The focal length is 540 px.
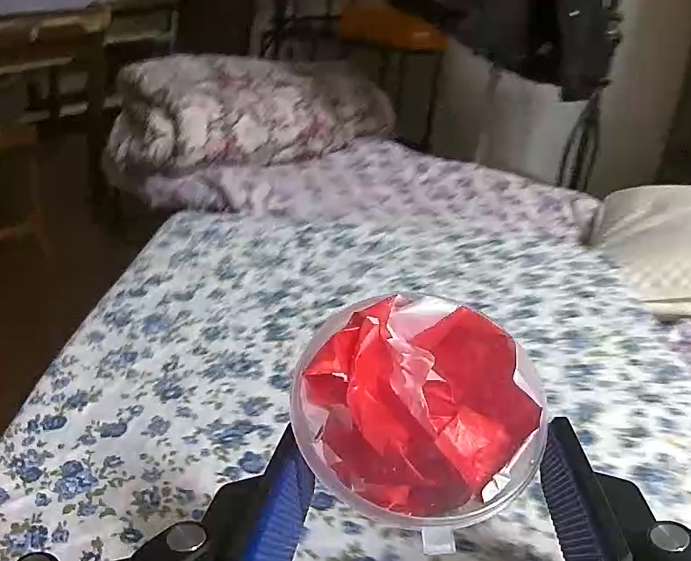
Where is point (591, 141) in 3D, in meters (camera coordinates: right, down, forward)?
(0.695, -0.407, 1.399)

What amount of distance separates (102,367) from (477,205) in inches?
42.54

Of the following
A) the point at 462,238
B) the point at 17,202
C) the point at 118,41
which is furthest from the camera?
the point at 118,41

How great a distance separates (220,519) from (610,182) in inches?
64.20

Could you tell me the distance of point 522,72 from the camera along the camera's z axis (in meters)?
1.257

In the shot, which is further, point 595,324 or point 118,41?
point 118,41

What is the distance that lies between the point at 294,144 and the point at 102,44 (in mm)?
946

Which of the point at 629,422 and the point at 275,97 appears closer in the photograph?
the point at 629,422

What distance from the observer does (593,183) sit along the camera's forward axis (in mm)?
1497

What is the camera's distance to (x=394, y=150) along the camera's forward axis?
1587 millimetres

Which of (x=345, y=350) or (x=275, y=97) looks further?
(x=275, y=97)

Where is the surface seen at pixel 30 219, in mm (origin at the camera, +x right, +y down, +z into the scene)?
(-989, -191, 1466)

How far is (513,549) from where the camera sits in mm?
234

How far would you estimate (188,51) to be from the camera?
10.500 feet

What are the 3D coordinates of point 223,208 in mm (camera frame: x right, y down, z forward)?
(-275, -160, 1179)

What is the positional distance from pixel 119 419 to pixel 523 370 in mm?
264

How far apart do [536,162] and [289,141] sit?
790 millimetres

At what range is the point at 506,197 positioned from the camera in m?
1.300

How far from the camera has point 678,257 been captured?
2.140 ft

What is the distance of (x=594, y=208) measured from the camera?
118.0 cm

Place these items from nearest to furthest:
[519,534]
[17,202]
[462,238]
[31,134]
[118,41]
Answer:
[519,534] → [462,238] → [31,134] → [17,202] → [118,41]

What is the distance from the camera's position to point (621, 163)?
1.413 metres

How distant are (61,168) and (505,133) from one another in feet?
6.396
